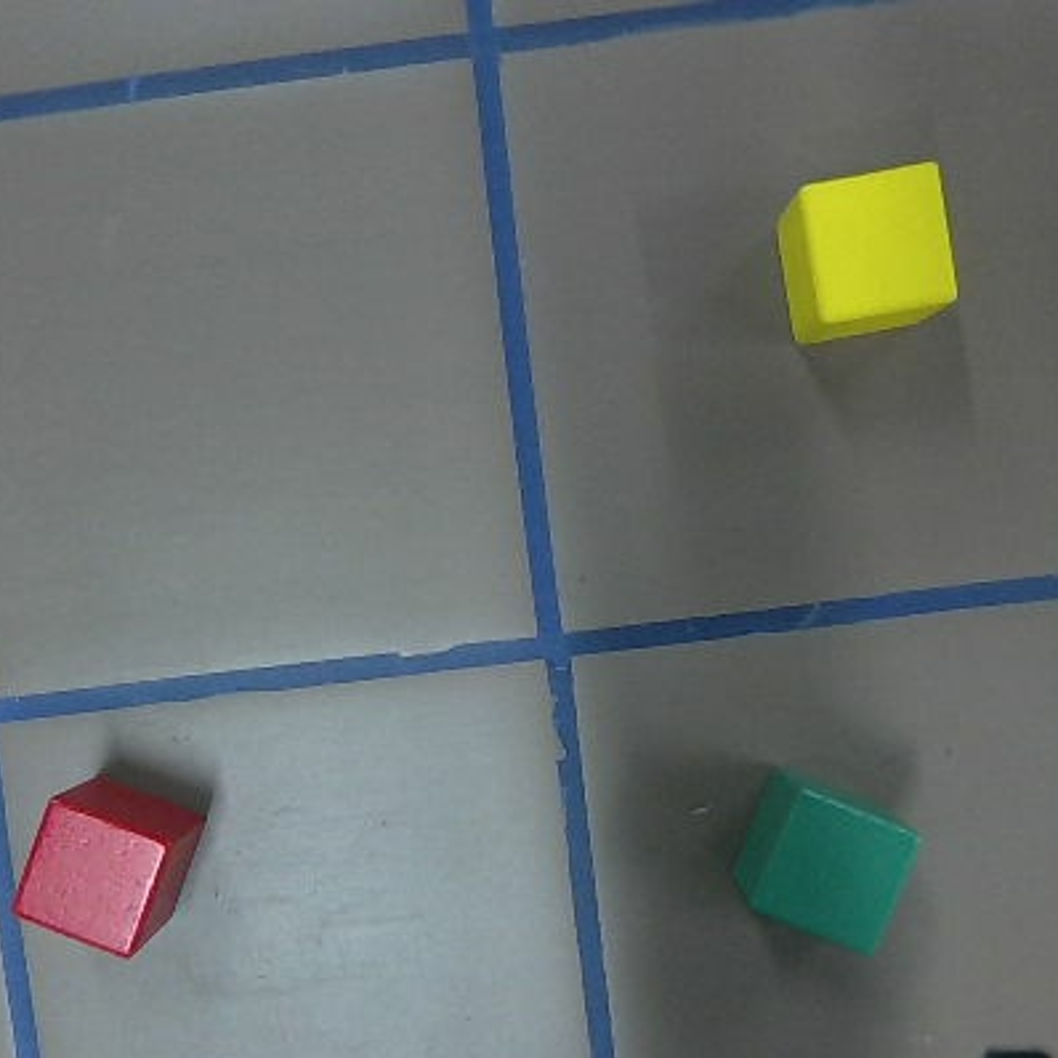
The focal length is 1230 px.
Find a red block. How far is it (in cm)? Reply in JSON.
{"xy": [110, 851], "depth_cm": 45.6}
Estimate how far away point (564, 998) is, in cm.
50.6
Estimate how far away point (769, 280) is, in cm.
48.1
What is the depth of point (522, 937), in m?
0.504
